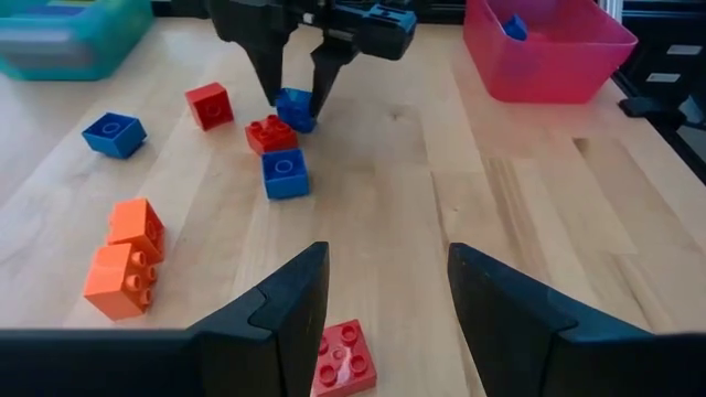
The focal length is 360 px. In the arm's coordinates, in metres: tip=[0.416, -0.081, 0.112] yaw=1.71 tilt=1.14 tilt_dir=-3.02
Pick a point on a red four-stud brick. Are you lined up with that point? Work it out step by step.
Red four-stud brick: at (343, 358)
Going straight down, the gripper lands at: (369, 375)
Offset right in the picture ≈ -0.013 m
Offset up in the picture ≈ 0.008 m
Picture right, in the arm's axes = (cos(yaw), sin(yaw)) = (cos(1.71), sin(1.71)) = (-0.139, 0.990)
Picture up, in the arm's axes = (-sin(yaw), cos(yaw)) = (-0.990, -0.139)
Move = offset right × picture right + offset up × picture up = -0.013 × (-0.139, 0.990) + 0.008 × (-0.990, -0.139) = (-0.006, -0.014) m
Goal = tip + move = (0.416, -0.081) + (-0.006, -0.014) = (0.410, -0.095) m
Length of the move = √((-0.006)² + (-0.014)²) = 0.015 m
Lined up (within 0.02 m)? 0.015 < 0.02, so yes
